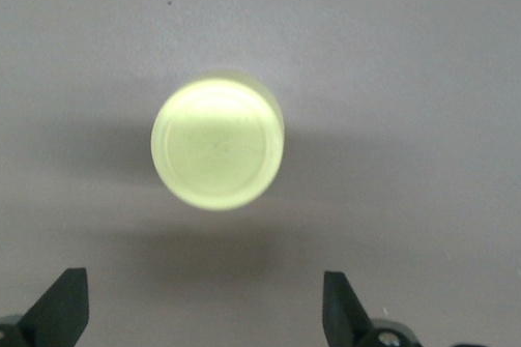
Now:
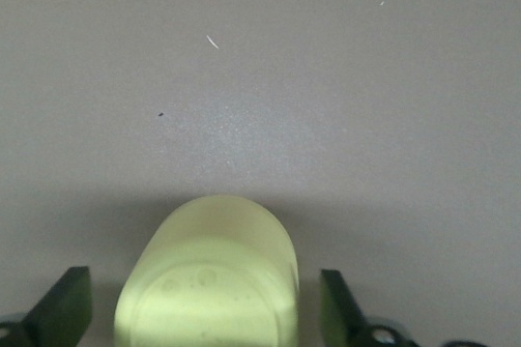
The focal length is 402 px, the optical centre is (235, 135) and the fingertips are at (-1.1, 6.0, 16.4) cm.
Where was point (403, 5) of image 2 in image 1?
out of view
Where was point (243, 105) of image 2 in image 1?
out of view
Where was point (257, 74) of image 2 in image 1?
out of view
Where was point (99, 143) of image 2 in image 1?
[118, 28]
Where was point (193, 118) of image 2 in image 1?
[197, 5]
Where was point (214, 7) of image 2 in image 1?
out of view
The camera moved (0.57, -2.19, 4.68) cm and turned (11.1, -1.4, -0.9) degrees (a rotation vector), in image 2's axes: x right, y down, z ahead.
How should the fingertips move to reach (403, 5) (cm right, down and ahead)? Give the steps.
Match in image 1: out of view, so can't triangulate
Depth by eye ≈ 21.3 cm
Right of the camera = (x - centre x) * depth / focal length = (403 - 235) * 21.3 / 402 = 8.9 cm
Down from the camera = (y - centre y) * depth / focal length = (5 - 135) * 21.3 / 402 = -6.9 cm
Offset = (right, down, depth) - fingertips = (8.9, -6.9, 21.3) - (-1.1, 6.0, 16.4) = (10.0, -12.9, 4.9) cm
Between the fingers? no
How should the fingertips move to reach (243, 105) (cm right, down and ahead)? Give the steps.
Match in image 1: out of view, so can't triangulate
Depth by eye ≈ 20.9 cm
Right of the camera = (x - centre x) * depth / focal length = (243 - 235) * 20.9 / 402 = 0.4 cm
Down from the camera = (y - centre y) * depth / focal length = (105 - 135) * 20.9 / 402 = -1.6 cm
Offset = (right, down, depth) - fingertips = (0.4, -1.6, 20.9) - (-1.1, 6.0, 16.4) = (1.5, -7.6, 4.5) cm
Between the fingers? no
